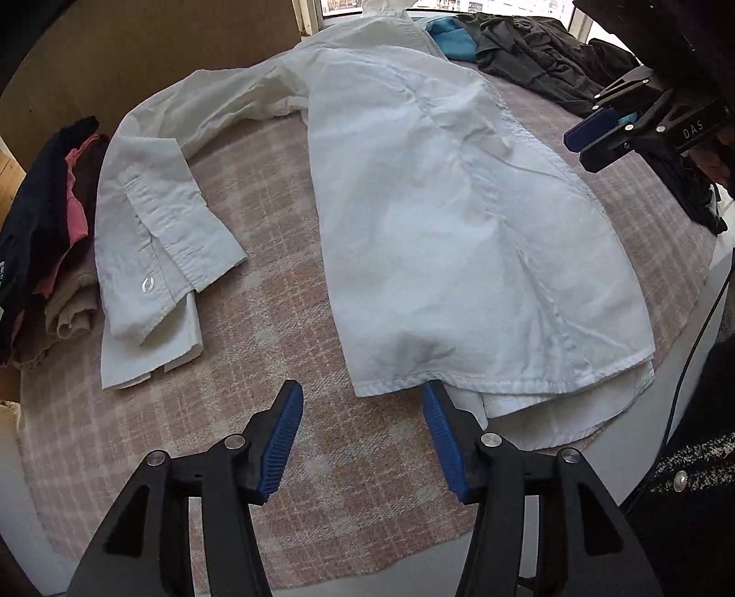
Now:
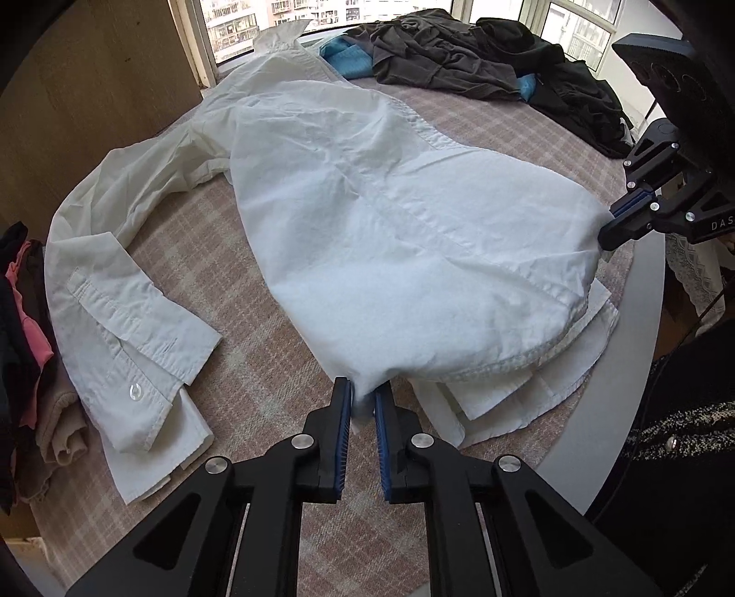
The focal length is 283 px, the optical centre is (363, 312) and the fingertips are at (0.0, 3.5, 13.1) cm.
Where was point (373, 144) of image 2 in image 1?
[458, 108]
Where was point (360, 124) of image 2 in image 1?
[449, 92]
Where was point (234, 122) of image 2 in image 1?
[322, 63]
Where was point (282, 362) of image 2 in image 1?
[294, 297]
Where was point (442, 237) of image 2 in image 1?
[503, 224]
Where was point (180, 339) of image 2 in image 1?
[206, 248]
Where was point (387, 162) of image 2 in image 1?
[470, 126]
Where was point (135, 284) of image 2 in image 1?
[184, 190]
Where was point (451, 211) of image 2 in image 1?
[518, 205]
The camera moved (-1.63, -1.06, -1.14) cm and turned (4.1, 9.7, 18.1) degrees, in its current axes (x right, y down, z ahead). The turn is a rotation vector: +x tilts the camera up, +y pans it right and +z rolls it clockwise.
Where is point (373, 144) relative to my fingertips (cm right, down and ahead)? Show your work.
Same point in image 1: (458, 108)
Lens distortion: too large to triangulate
Depth by eye ≈ 18.9 cm
Right of the camera ≈ 0.8 cm
Down from the camera ≈ -12.8 cm
From the fingertips = (right, down, depth) - fingertips = (0.8, -12.8, 18.9) - (0.0, 3.5, 13.1) = (0.8, -16.3, 5.8) cm
Is that point where the fingertips would close? no
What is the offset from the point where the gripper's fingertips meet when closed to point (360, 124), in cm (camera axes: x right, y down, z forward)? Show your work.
Same point in image 1: (449, 92)
Lens distortion: too large to triangulate
Depth by eye ≈ 20.3 cm
Right of the camera ≈ -0.3 cm
Down from the camera ≈ -16.0 cm
From the fingertips = (right, down, depth) - fingertips = (-0.3, -16.0, 20.3) - (0.0, 3.5, 13.1) = (-0.3, -19.5, 7.2) cm
Is that point where the fingertips would close? no
